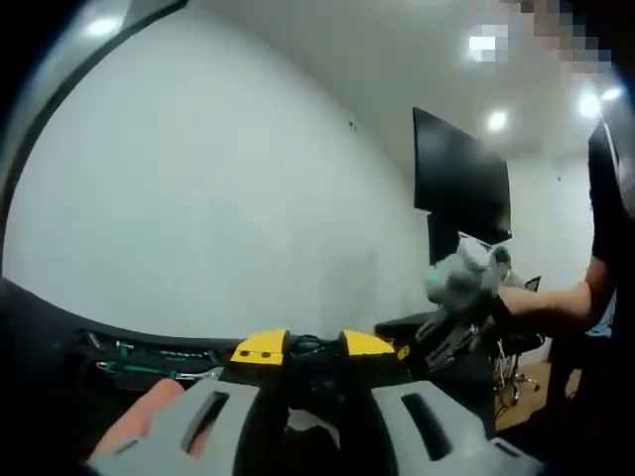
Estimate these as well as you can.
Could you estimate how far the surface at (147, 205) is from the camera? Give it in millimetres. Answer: 448 mm.
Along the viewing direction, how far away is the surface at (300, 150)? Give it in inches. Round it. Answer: 40 in.
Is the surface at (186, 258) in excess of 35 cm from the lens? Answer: Yes.
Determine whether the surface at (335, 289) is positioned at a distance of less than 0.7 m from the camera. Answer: No.
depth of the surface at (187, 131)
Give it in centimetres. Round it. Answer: 56 cm.
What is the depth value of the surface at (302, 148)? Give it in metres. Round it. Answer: 1.03 m.
